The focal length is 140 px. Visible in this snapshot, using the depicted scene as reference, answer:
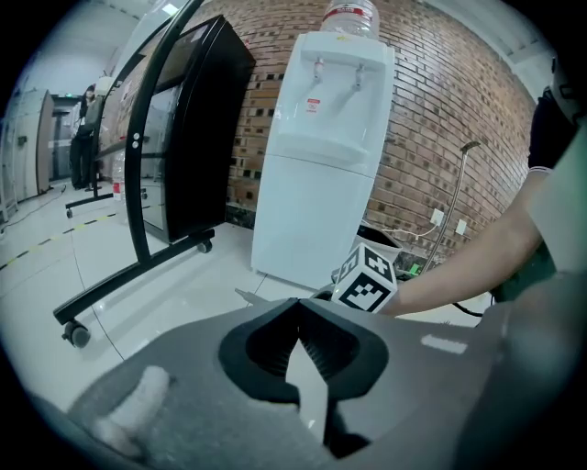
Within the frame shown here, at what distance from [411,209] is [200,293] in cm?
100.9

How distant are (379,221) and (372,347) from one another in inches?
30.65

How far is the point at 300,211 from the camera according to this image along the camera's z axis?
0.372m

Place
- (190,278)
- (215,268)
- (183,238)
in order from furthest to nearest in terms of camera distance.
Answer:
1. (183,238)
2. (215,268)
3. (190,278)

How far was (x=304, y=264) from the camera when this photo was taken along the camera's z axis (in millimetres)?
424

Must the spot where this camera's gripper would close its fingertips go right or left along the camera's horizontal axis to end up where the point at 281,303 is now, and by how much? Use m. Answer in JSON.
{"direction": "left", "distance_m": 0.019}

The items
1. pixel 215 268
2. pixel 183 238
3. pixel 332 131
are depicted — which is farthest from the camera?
pixel 183 238

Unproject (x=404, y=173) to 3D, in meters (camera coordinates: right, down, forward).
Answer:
(0.570, -0.309, 0.577)

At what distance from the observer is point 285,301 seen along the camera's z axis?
102 millimetres

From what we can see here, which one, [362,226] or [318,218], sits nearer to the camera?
[318,218]

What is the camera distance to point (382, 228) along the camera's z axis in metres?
0.693

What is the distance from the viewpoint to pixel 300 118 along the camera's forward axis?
0.301 metres

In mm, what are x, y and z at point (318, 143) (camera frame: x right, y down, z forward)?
(58, -222, 309)

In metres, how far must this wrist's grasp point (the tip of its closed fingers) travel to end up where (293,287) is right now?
0.375

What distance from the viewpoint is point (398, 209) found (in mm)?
644

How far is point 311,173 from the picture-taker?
336mm

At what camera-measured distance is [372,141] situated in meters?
0.279

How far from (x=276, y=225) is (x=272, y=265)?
14.5cm

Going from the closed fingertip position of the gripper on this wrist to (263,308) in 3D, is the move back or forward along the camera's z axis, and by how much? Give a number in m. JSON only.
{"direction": "back", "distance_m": 0.023}

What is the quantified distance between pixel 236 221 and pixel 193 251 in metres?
0.380

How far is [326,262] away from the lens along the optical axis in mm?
404

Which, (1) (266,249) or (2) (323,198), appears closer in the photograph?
(2) (323,198)

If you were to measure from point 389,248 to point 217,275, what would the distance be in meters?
0.639

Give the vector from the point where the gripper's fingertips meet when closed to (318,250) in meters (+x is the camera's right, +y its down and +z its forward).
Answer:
(0.060, -0.002, 0.286)

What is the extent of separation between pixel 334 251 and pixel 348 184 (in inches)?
7.40

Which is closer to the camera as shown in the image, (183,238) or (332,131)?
(332,131)

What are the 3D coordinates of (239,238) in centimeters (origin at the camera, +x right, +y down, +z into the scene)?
(-29.7, 3.1, 70.8)
